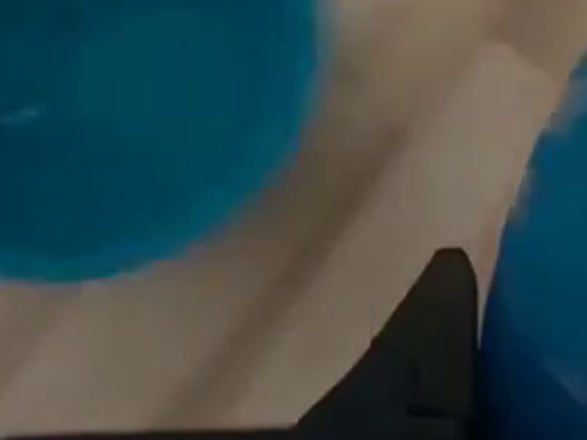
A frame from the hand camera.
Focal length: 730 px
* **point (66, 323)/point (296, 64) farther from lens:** point (66, 323)
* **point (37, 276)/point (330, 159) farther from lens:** point (330, 159)
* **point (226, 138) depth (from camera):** 27.9 centimetres
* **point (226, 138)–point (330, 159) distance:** 3.9 centimetres
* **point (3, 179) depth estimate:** 25.7 centimetres
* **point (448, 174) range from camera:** 27.4 centimetres
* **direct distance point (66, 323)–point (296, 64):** 13.1 centimetres
